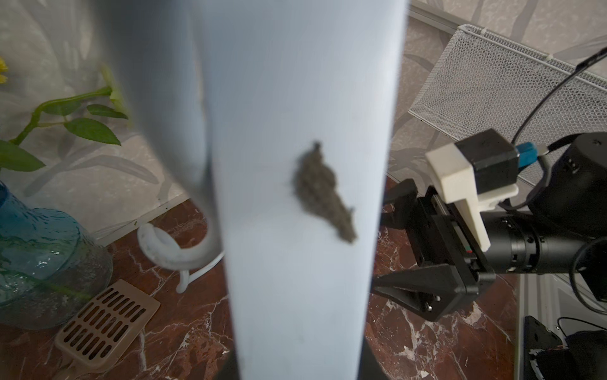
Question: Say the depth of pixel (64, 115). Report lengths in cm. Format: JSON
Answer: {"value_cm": 24.2}

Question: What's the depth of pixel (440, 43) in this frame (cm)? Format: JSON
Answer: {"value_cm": 54.0}

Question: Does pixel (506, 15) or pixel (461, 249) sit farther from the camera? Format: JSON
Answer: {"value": "pixel (506, 15)"}

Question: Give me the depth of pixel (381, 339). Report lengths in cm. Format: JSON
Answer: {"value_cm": 39.6}

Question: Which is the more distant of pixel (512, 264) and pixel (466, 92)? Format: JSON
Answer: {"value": "pixel (466, 92)"}

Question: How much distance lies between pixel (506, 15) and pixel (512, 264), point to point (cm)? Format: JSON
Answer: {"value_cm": 54.3}

